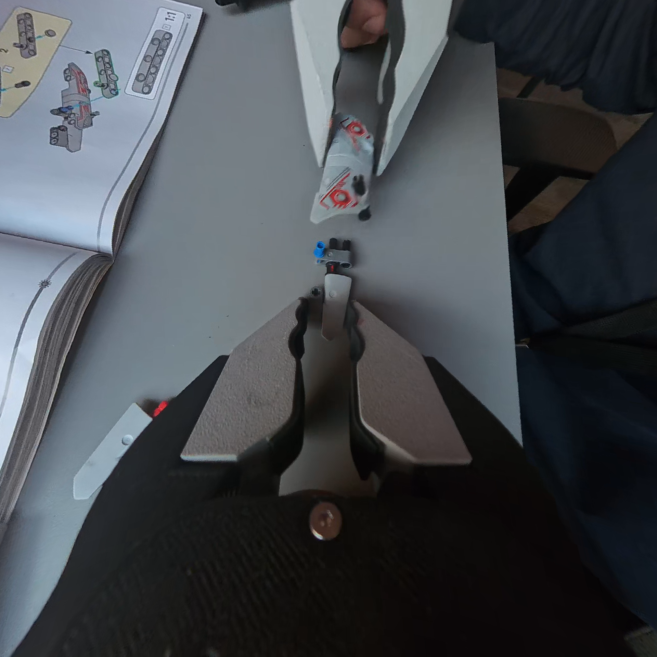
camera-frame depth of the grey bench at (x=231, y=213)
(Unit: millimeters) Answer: 162
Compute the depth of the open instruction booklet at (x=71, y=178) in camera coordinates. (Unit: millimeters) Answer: 142
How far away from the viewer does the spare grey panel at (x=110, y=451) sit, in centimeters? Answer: 11.6
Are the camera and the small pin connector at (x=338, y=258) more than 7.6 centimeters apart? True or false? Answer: true
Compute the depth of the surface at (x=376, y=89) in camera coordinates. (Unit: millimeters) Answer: 208
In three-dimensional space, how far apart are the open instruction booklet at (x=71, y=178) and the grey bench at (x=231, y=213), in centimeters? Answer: 7.8
